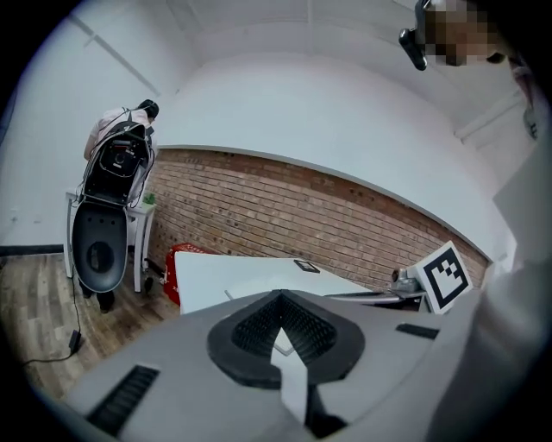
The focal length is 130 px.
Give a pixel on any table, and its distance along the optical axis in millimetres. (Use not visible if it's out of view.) (x=234, y=272), 434 millimetres
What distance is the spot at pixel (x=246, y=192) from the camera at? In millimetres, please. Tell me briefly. The depth at the spot at pixel (x=246, y=192) is 1047 millimetres.
